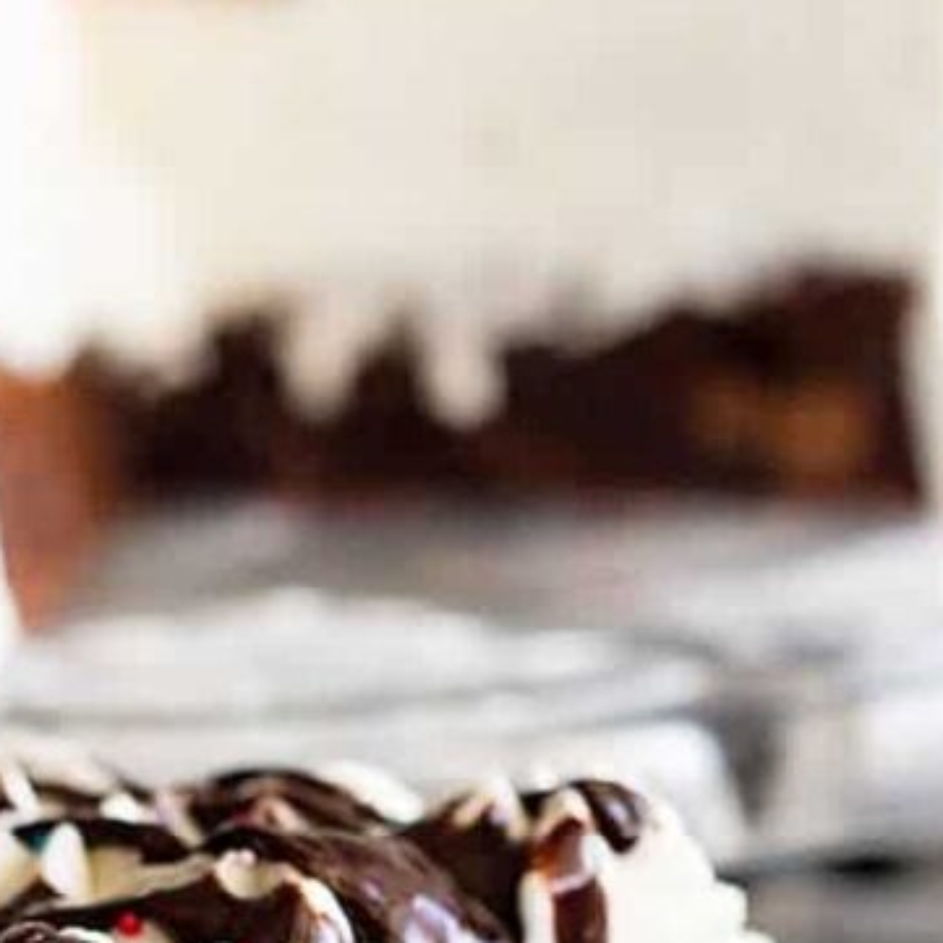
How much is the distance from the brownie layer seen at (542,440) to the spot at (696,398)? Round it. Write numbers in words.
three centimetres
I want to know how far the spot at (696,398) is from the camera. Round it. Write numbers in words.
one hundred two centimetres
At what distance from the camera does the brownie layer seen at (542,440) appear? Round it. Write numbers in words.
one hundred three centimetres
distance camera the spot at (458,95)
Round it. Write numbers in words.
ninety-nine centimetres
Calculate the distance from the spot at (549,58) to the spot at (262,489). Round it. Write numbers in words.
nine centimetres
